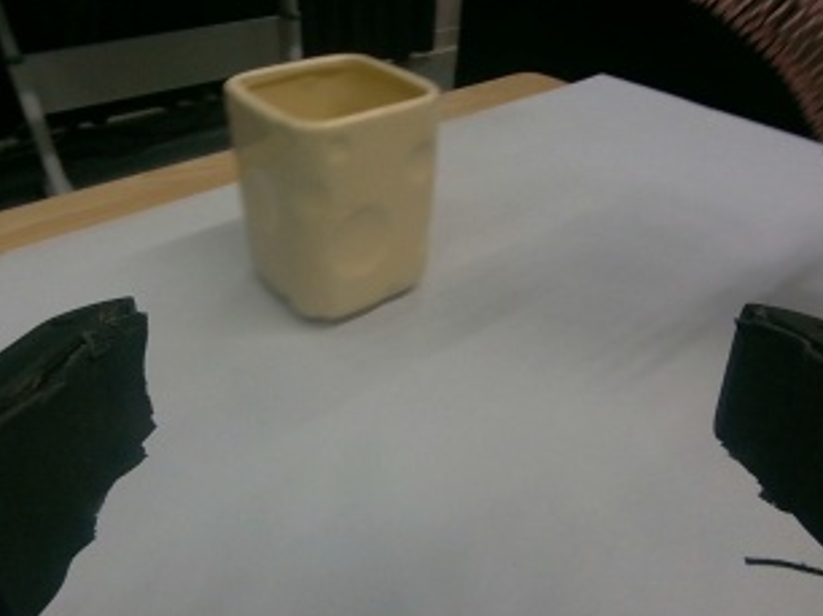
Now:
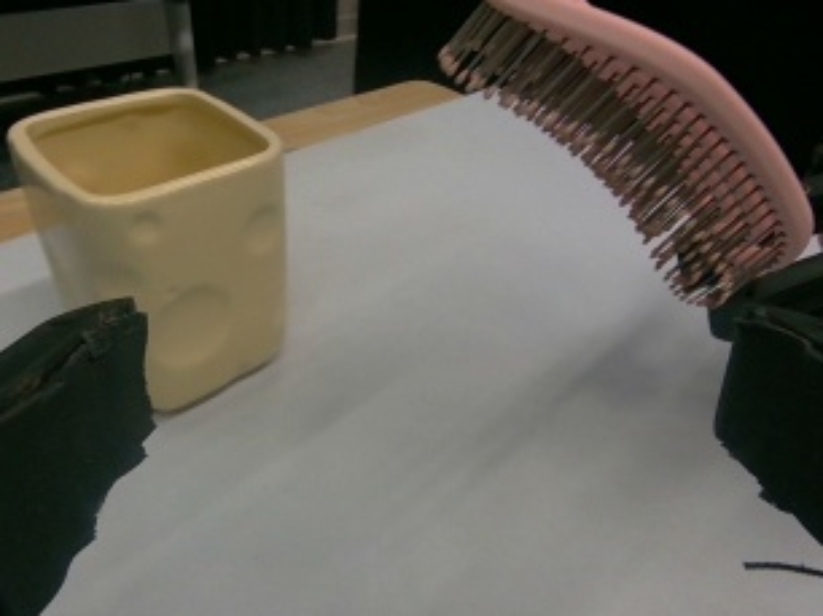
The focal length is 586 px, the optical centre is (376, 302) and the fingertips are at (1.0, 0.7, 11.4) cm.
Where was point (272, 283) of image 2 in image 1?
[423, 213]
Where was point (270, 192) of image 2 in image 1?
[428, 130]
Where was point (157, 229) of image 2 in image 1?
[347, 151]
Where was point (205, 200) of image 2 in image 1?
[382, 130]
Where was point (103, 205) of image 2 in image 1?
[309, 129]
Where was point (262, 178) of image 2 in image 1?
[423, 117]
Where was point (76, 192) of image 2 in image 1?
[288, 119]
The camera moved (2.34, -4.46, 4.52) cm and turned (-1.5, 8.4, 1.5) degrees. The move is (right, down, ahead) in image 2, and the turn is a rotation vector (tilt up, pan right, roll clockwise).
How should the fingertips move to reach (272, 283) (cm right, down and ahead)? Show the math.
In image 1: (423, 213)
Lens distortion: small
Corrected for the turn = (423, 213) rotated by (1.5, -8.4, -1.5) degrees = (334, 197)
Parallax in y = 197 - 283 = -86 px
Pixels from centre = 197 - 302 = -105 px
Depth = (focal length · move down - pixels from centre · move ahead) / parallax = (586 · (-4.46) - (-105) · 4.52) / (-86) = (-2613.56 - (-474.6)) / (-86) = -2138.96 / (-86) = 24.9 cm
Right of the camera = (x - centre x) · depth / focal length = (272 - 376) · 24.9 / 586 = -4.4 cm
Down from the camera = (y - centre y) · depth / focal length = (283 - 302) · 24.9 / 586 = -0.8 cm
From the fingertips = (right, down, depth) - fingertips = (-4.4, -0.8, 24.9) - (1.0, 0.7, 11.4) = (-5.4, -1.5, 13.5) cm
Would closing now pinch that exact spot? no
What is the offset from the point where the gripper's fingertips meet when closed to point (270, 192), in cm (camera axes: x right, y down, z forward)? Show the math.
In image 1: (428, 130)
Lens distortion: small
Corrected for the turn = (428, 130) rotated by (1.5, -8.4, -1.5) degrees = (337, 113)
Parallax in y = 113 - 192 = -79 px
Pixels from centre = 113 - 302 = -189 px
Depth = (focal length · move down - pixels from centre · move ahead) / parallax = (586 · (-4.46) - (-189) · 4.52) / (-79) = (-2613.56 - (-854.28)) / (-79) = -1759.28 / (-79) = 22.3 cm
Right of the camera = (x - centre x) · depth / focal length = (270 - 376) · 22.3 / 586 = -4.0 cm
Down from the camera = (y - centre y) · depth / focal length = (192 - 302) · 22.3 / 586 = -4.2 cm
From the fingertips = (right, down, depth) - fingertips = (-4.0, -4.2, 22.3) - (1.0, 0.7, 11.4) = (-5.0, -4.9, 10.9) cm
Would closing now pinch that exact spot? no
